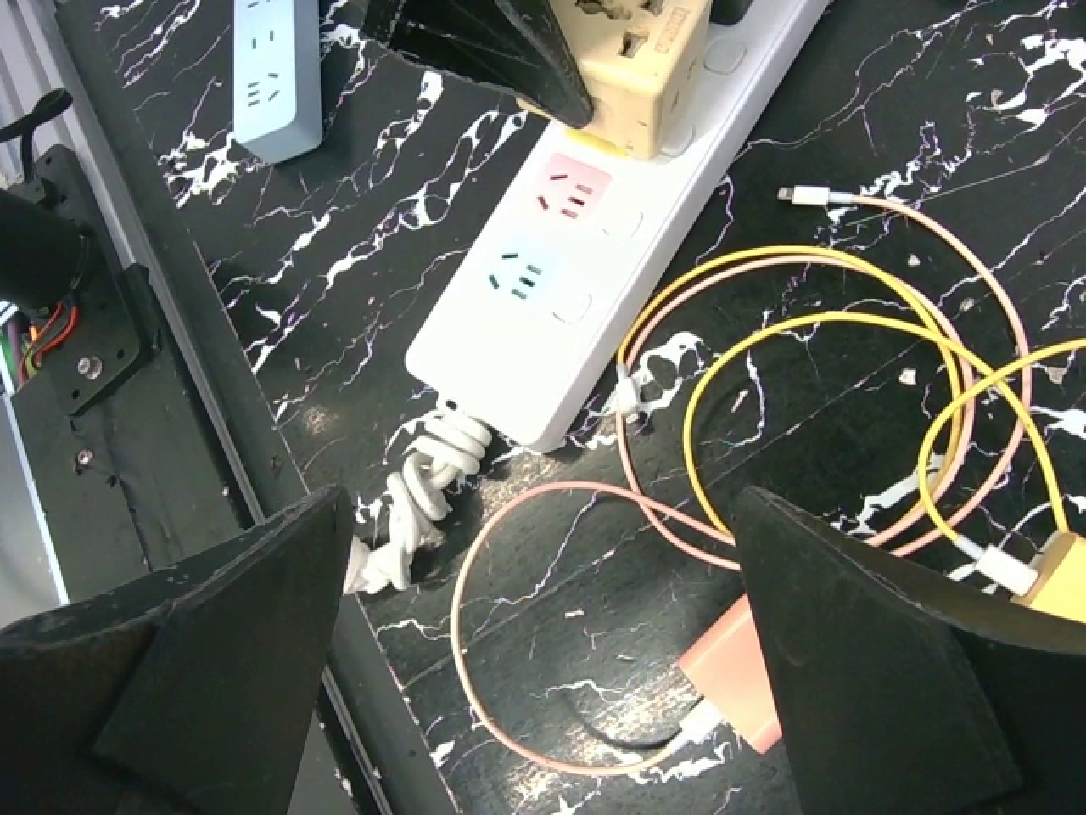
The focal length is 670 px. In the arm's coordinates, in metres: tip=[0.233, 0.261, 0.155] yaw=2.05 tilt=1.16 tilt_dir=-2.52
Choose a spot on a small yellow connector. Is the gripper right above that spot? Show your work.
Small yellow connector: pixel (1058, 593)
Going straight down, the gripper lands at: (654, 545)
Gap right in the picture ≈ 0.131 m
Gap up in the picture ≈ -0.022 m
Picture right, in the arm's axes = (cos(yaw), sin(yaw)) = (cos(2.05), sin(2.05)) = (-0.461, 0.887)
Picture up, in the arm's axes = (-sin(yaw), cos(yaw)) = (-0.887, -0.461)
Move = gap right × picture right + gap up × picture up = 0.131 × (-0.461, 0.887) + (-0.022) × (-0.887, -0.461) = (-0.041, 0.126) m
Goal = tip + move = (0.233, 0.261) + (-0.041, 0.126) = (0.192, 0.387) m
Distance to move = √((-0.041)² + 0.126²) = 0.133 m
Lined up (within 0.02 m)? 0.133 ≥ 0.02, so no
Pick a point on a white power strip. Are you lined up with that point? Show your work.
White power strip: pixel (586, 230)
Going straight down, the gripper lands at: (654, 545)
Gap right in the picture ≈ -0.018 m
Gap up in the picture ≈ 0.131 m
Picture right, in the arm's axes = (cos(yaw), sin(yaw)) = (cos(2.05), sin(2.05)) = (-0.461, 0.887)
Picture up, in the arm's axes = (-sin(yaw), cos(yaw)) = (-0.887, -0.461)
Move = gap right × picture right + gap up × picture up = -0.018 × (-0.461, 0.887) + 0.131 × (-0.887, -0.461) = (-0.108, -0.076) m
Goal = tip + move = (0.233, 0.261) + (-0.108, -0.076) = (0.125, 0.185) m
Distance to move = √((-0.108)² + (-0.076)²) = 0.132 m
Lined up (within 0.02 m)? 0.132 ≥ 0.02, so no
